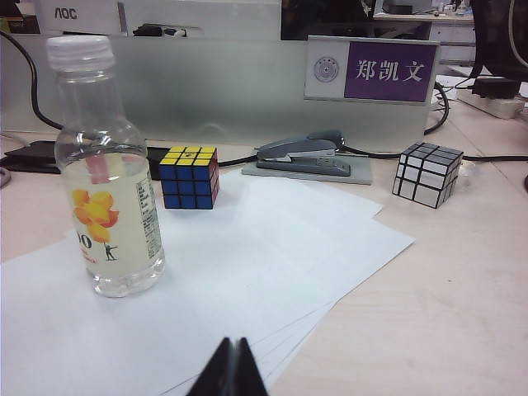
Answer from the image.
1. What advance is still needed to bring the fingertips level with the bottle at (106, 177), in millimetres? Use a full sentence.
For the fingertips to be even with the bottle at (106, 177), the arm must advance 170 mm.
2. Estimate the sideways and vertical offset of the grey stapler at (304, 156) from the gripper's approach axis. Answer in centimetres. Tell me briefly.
Go 5.0 cm to the right and 14.5 cm down.
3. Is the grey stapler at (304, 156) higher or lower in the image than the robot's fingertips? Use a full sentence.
The grey stapler at (304, 156) is higher in the image.
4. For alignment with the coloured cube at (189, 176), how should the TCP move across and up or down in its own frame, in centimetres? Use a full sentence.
Move the gripper 8.7 cm to the left and 12.0 cm down.
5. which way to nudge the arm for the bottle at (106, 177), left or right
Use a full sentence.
Compared with the jaws, the bottle at (106, 177) is off to the left.
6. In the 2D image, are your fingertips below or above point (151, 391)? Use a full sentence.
The fingertips appear above point (151, 391) in the 2D image.
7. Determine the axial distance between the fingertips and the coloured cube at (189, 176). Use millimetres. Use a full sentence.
Along where the gripper points, the separation between its tips and the coloured cube at (189, 176) is 310 mm.
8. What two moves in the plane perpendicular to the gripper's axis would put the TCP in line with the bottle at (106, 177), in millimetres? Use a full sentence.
The gripper should go 109 mm to the left and 46 mm down.
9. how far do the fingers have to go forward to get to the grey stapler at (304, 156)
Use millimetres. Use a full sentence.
In the gripper's forward direction, the gap from the tips to the grey stapler at (304, 156) measures 418 mm.
